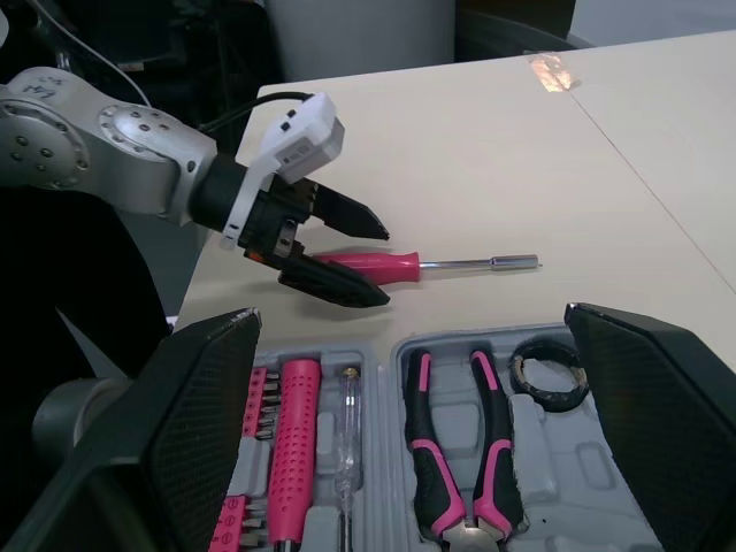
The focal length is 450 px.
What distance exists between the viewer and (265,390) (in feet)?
0.87

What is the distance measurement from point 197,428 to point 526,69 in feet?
2.15

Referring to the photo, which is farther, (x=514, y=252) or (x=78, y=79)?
(x=514, y=252)

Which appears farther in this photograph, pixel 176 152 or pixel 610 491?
pixel 176 152

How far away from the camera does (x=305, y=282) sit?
292mm

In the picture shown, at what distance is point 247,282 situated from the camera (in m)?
0.35

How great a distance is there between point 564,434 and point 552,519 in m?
0.04

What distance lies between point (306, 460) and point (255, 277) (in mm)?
162

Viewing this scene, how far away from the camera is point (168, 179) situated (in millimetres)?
273

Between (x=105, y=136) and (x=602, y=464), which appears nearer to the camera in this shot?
(x=602, y=464)

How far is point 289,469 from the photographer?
0.23 m

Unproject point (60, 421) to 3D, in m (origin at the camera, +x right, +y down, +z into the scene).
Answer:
(-0.236, 0.107, 0.342)

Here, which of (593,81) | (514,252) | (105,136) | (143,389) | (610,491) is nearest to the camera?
(143,389)

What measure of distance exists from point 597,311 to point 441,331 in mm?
189

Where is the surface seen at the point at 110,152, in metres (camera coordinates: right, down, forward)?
(-0.147, -0.073, 0.254)

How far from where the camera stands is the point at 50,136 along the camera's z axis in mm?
245

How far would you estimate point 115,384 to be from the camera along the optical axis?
379mm

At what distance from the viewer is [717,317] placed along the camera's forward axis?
290 mm

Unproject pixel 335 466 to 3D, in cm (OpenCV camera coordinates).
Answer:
(-1.8, 9.6, 23.3)

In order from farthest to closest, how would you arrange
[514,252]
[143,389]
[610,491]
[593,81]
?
[593,81] > [514,252] > [610,491] > [143,389]

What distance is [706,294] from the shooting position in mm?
304

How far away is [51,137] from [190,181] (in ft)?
0.24

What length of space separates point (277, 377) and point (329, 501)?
8.0 cm
